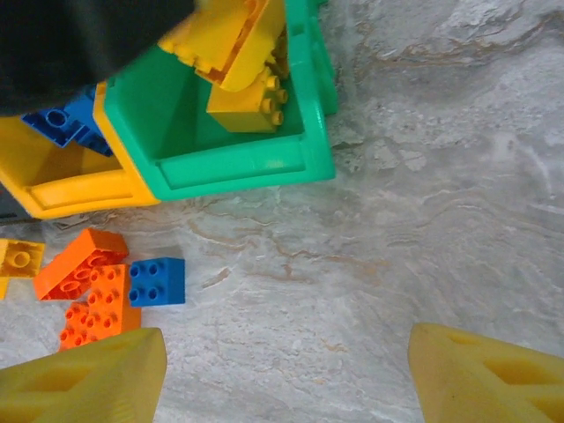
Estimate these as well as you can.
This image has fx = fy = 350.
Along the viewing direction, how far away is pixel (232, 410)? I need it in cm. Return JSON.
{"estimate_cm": 21.3}
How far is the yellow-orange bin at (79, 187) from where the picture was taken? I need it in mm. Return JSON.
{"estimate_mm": 243}
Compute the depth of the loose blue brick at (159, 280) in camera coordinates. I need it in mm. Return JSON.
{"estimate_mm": 230}
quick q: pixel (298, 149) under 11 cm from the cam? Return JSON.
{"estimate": false}
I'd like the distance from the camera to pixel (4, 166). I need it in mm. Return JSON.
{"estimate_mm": 246}
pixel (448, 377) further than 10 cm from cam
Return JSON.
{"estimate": false}
